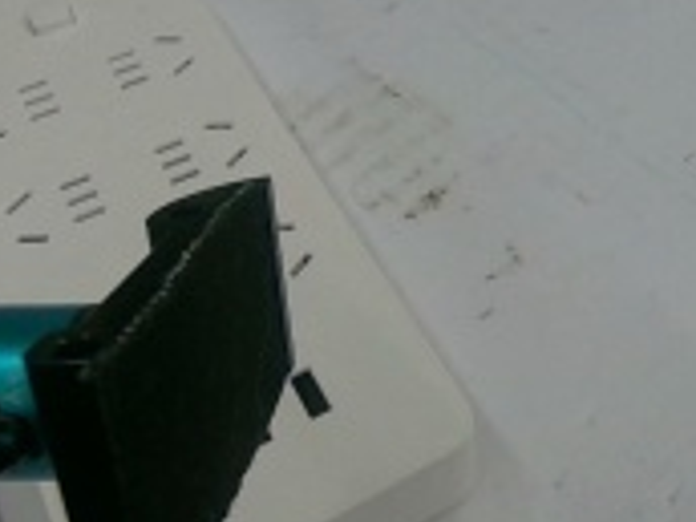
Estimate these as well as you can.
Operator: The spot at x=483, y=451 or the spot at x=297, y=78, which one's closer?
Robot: the spot at x=483, y=451
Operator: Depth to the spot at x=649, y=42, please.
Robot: 301 millimeters
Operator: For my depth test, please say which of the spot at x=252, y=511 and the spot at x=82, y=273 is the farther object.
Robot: the spot at x=82, y=273
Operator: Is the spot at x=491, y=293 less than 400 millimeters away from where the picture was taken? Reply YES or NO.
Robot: YES
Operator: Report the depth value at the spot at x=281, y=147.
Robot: 248 millimeters
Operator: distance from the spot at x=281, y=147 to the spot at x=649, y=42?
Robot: 142 millimeters
